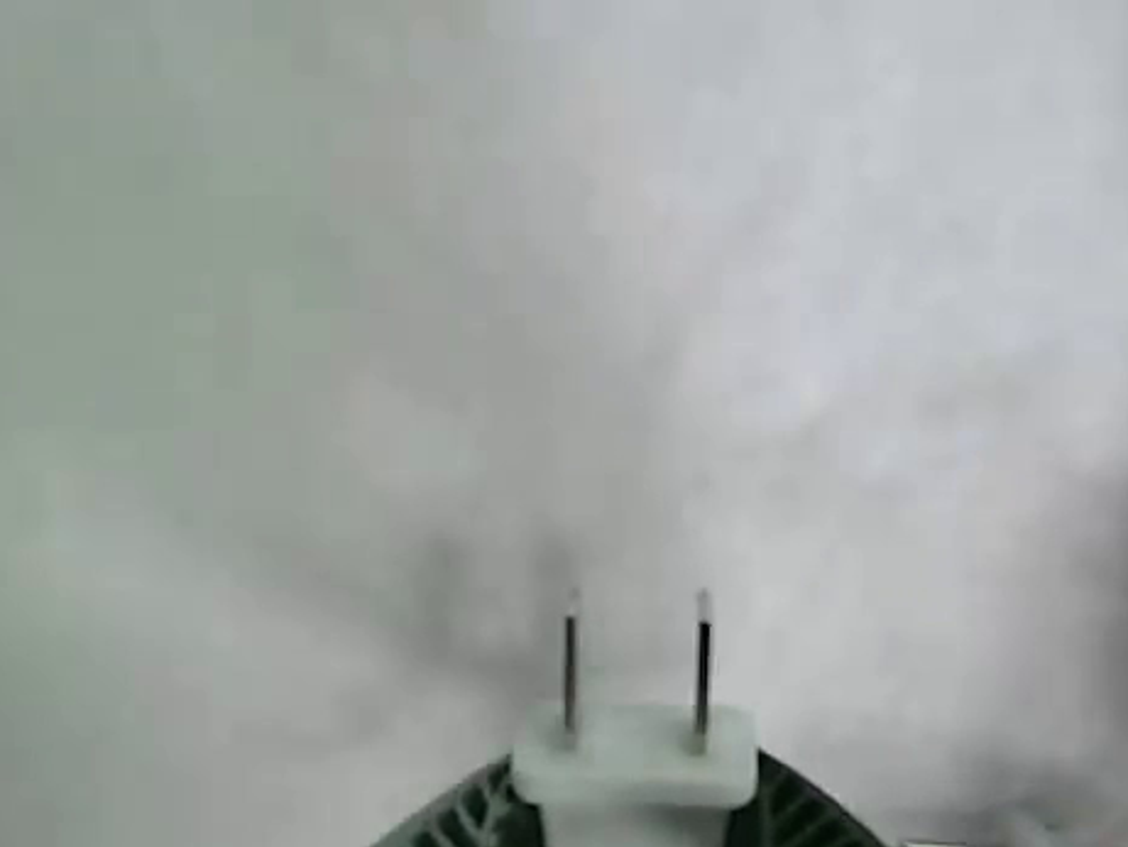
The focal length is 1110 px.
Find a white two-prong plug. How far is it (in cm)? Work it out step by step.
Pixel: (634, 789)
Opposite edges: (512, 757), (723, 836)
Size in pixels = √((723 − 512)² + (836 − 757)²) = 225 px
Real size ≈ 2.4 cm
Depth = focal length × real size / size in pixels = 1110 × 2.4 / 225 = 11.8 cm
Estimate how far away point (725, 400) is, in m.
0.105
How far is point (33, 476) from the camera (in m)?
0.111
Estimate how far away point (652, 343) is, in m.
0.102
